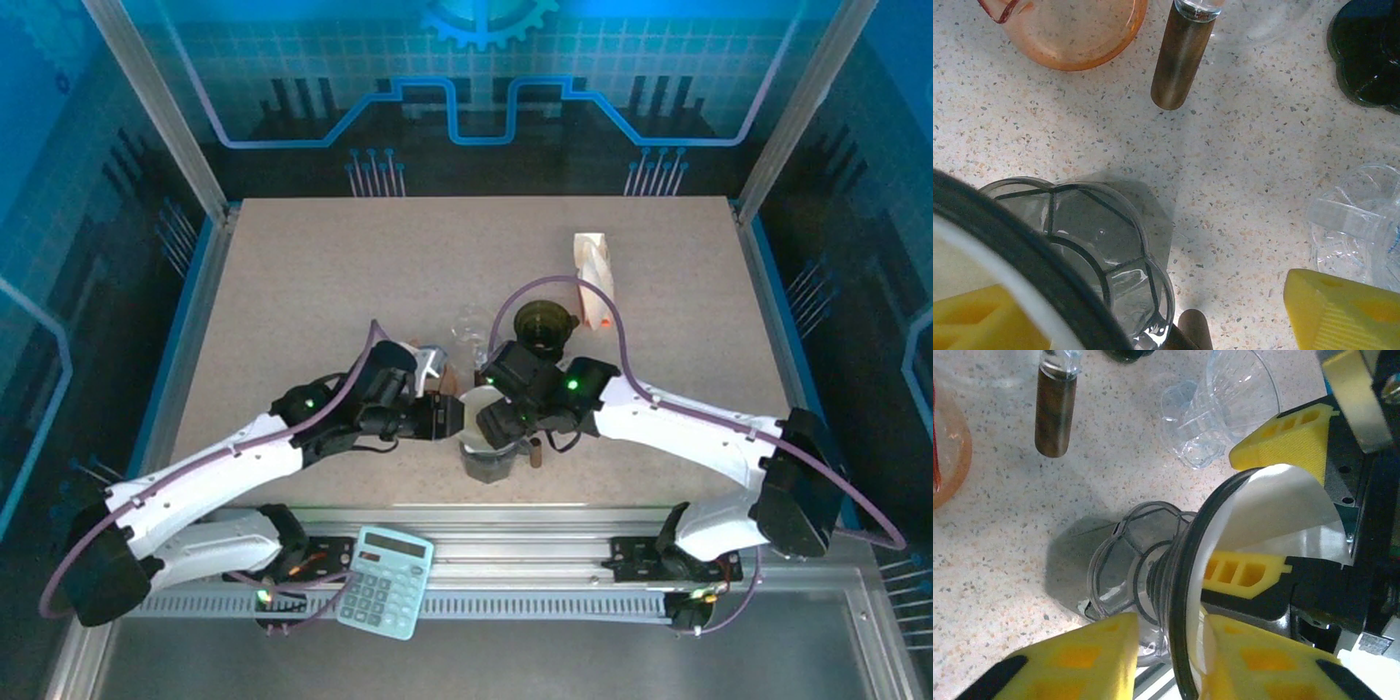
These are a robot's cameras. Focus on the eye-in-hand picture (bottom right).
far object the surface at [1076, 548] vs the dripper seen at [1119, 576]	The surface at [1076, 548]
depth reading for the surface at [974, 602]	19.2 cm
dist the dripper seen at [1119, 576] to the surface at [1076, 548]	10.1 cm
